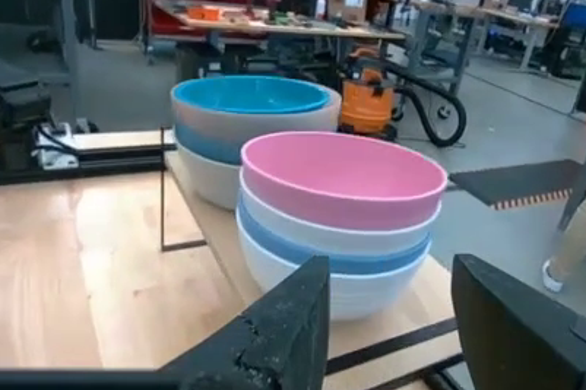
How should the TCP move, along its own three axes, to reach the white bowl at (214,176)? It's 5.3 inches left, 3.3 inches down and 12.6 inches forward.
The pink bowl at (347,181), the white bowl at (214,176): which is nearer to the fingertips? Should be the pink bowl.
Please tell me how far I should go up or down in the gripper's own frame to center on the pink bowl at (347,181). The up/down move of the end effector in its own frame that lines it up with the pink bowl at (347,181) is 3.1 inches down.
